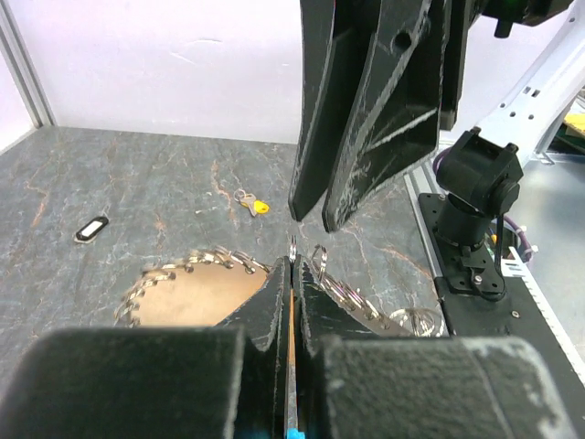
In this image, the depth of the surface at (353, 20) is roughly 166 mm.
Taking depth into account, the surface at (204, 34) and the surface at (425, 284) are 555 mm apart.
From the viewpoint of this photo, the surface at (357, 28) is 169 mm away.
The surface at (26, 122) appears at a camera distance of 706 mm.
From the viewpoint of this photo, the surface at (425, 284) is 442 mm away.
In this image, the depth of the surface at (204, 34) is roughly 631 mm.
In this photo, of the surface at (370, 70) and the surface at (35, 292), the one closer to the camera is the surface at (370, 70).
